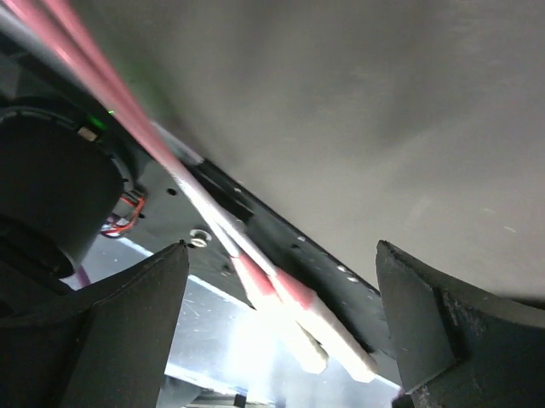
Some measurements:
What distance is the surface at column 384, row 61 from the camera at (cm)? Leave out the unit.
12.0
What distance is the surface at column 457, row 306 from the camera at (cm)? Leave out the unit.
7.7
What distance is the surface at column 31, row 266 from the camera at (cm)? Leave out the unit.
13.3
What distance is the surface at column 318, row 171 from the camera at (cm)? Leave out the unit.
17.0
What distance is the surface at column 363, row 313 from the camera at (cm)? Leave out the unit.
29.2
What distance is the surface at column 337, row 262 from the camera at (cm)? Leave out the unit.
23.7
